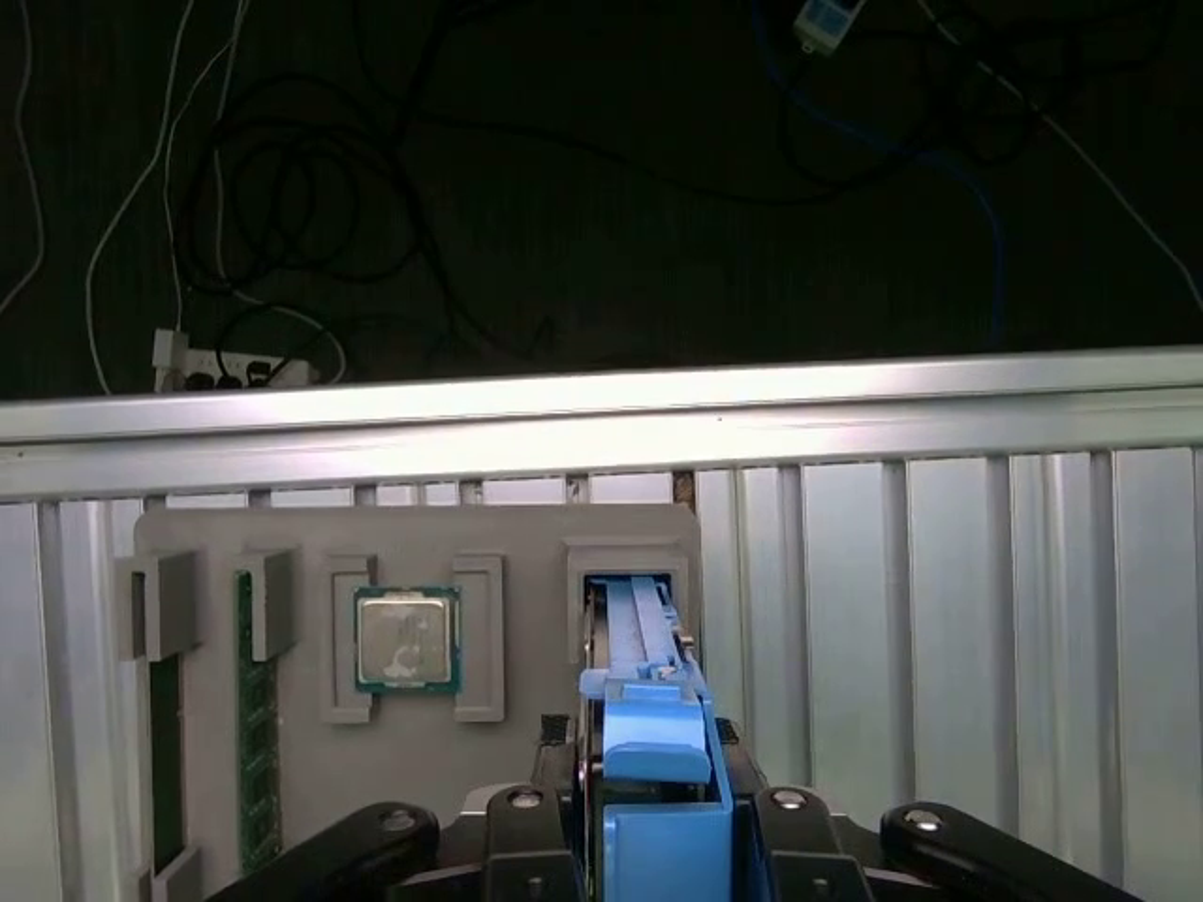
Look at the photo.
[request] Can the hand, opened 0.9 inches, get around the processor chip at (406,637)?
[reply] nope
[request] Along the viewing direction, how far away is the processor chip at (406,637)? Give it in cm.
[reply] 26.2 centimetres
